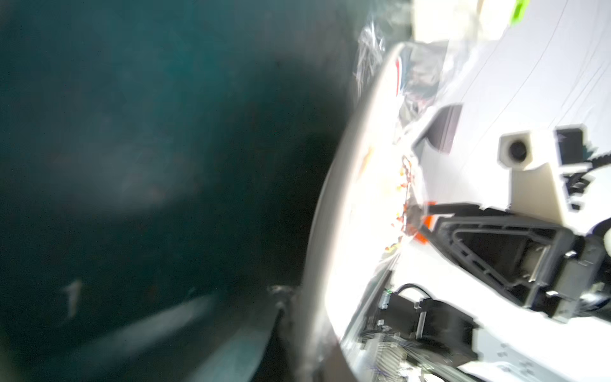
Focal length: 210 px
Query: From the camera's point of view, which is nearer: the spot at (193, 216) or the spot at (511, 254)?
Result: spot at (193, 216)
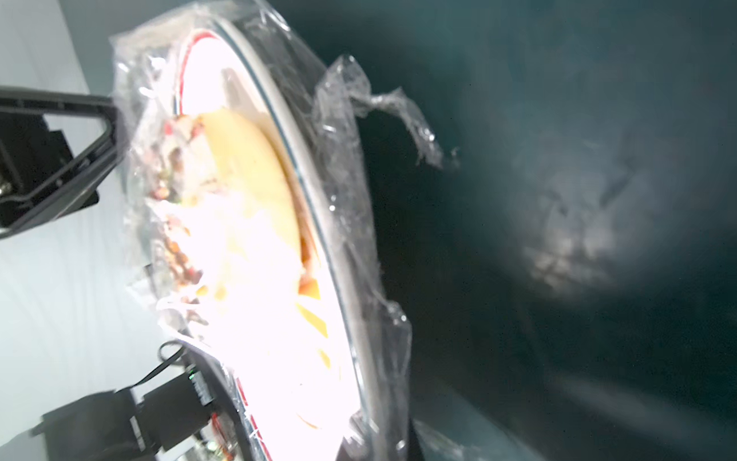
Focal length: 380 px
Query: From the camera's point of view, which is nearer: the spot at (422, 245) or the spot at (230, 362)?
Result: spot at (422, 245)
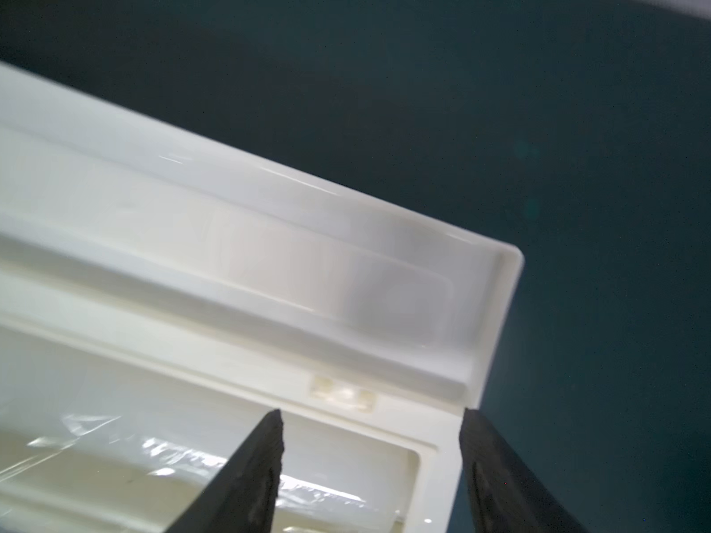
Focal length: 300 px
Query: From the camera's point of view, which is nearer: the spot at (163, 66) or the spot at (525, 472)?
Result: spot at (525, 472)
